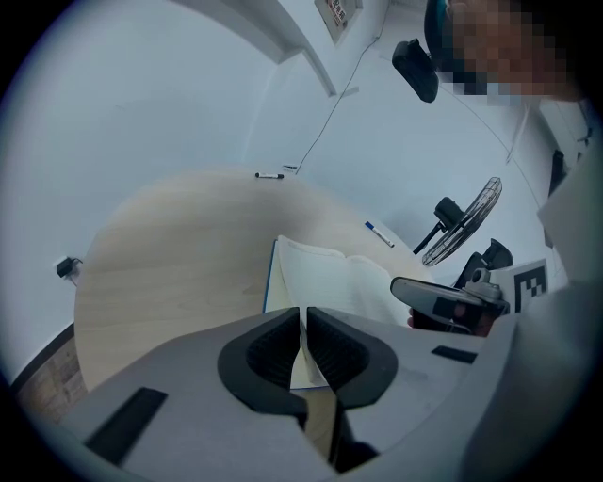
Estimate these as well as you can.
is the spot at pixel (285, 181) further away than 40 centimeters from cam yes
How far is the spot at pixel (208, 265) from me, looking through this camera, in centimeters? 16.4 centimeters
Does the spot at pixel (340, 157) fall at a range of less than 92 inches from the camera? yes
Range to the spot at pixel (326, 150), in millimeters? 1268 millimeters
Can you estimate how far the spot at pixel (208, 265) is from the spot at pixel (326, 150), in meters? 1.474 meters
